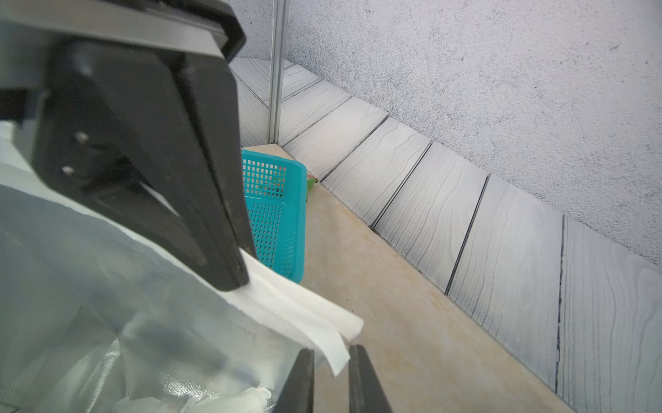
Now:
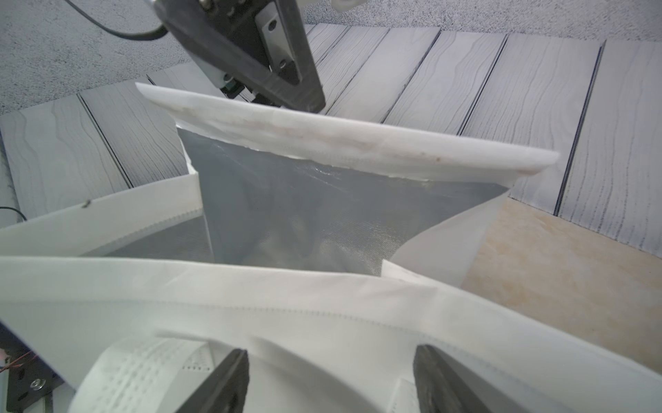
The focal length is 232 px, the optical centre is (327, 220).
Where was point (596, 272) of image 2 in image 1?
[458, 351]
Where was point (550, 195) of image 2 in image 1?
[444, 276]
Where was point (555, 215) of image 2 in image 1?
[446, 294]
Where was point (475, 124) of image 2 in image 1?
[402, 199]
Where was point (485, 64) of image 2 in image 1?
[415, 156]
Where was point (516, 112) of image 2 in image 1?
[430, 201]
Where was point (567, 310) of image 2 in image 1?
[426, 382]
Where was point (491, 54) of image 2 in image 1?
[420, 150]
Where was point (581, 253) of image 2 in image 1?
[452, 333]
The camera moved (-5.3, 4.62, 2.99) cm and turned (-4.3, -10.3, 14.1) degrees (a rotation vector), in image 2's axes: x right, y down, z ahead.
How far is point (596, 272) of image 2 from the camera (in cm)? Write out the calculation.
Same point in image 1: (458, 351)
Lens distortion: small, but non-square pixels can throw off triangulation
Depth ~ 34.1 cm
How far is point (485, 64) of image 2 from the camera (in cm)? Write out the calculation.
Same point in image 1: (415, 156)
Lens distortion: small, but non-square pixels can throw off triangulation
Depth ~ 41.7 cm
